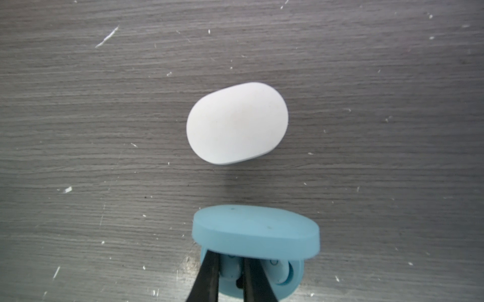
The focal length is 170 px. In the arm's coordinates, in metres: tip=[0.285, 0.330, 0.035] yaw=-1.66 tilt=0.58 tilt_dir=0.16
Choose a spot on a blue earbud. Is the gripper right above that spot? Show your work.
Blue earbud: pixel (230, 271)
Spot straight below the gripper: (229, 248)
Error right in the picture ~ 0.002 m
Error up in the picture ~ -0.007 m
Picture right, in the arm's axes = (cos(yaw), sin(yaw)) = (cos(-1.66), sin(-1.66)) = (-0.089, -0.996)
Picture up, in the arm's axes = (-sin(yaw), cos(yaw)) = (0.996, -0.089)
Move = error right * picture right + error up * picture up = 0.002 * (-0.089, -0.996) + (-0.007) * (0.996, -0.089) = (-0.007, -0.001) m
Goal = tip + move = (0.285, 0.330) + (-0.007, -0.001) = (0.278, 0.329) m
Length of the move = sqrt((-0.007)**2 + (-0.001)**2) = 0.007 m
Lined up (within 0.02 m)? 0.007 < 0.02, so yes
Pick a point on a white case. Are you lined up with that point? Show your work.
White case: pixel (237, 122)
Spot straight below the gripper: (229, 248)
Error right in the picture ~ 0.005 m
Error up in the picture ~ 0.066 m
Picture right, in the arm's axes = (cos(yaw), sin(yaw)) = (cos(-1.66), sin(-1.66)) = (-0.089, -0.996)
Picture up, in the arm's axes = (-sin(yaw), cos(yaw)) = (0.996, -0.089)
Move = error right * picture right + error up * picture up = 0.005 * (-0.089, -0.996) + 0.066 * (0.996, -0.089) = (0.065, -0.011) m
Goal = tip + move = (0.285, 0.330) + (0.065, -0.011) = (0.350, 0.319) m
Length of the move = sqrt(0.065**2 + (-0.011)**2) = 0.066 m
Lined up (within 0.02 m)? 0.066 >= 0.02, so no
